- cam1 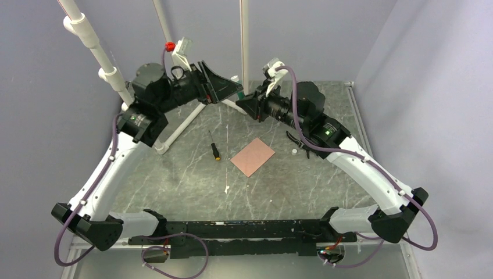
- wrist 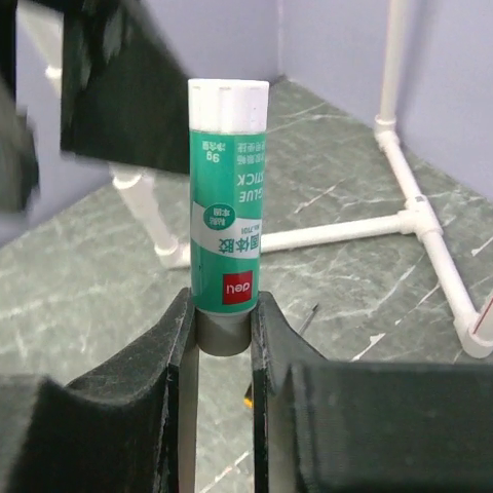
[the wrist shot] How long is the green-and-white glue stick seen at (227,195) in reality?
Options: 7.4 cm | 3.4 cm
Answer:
7.4 cm
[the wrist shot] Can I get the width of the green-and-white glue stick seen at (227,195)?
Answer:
1.8 cm
